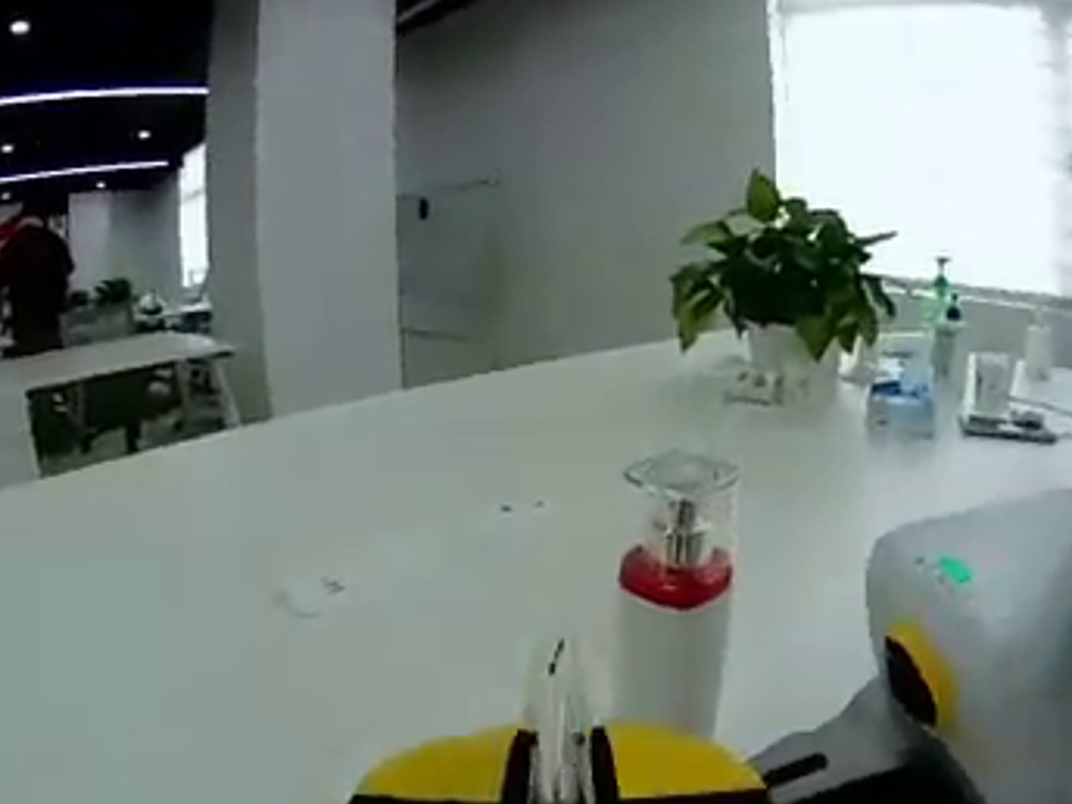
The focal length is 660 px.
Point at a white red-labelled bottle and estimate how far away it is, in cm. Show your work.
Location: (674, 634)
Opposite edges: (622, 589), (731, 597)
Span in pixels = sqrt((731 - 622)**2 + (597 - 589)**2) = 109 px
Real span ~ 4.2 cm
Depth = focal length * real span / span in pixels = 660 * 4.2 / 109 = 25.4 cm
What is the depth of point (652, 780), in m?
0.084
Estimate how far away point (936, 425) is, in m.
0.877
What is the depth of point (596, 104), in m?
2.732
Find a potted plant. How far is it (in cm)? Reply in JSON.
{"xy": [783, 275], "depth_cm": 98.1}
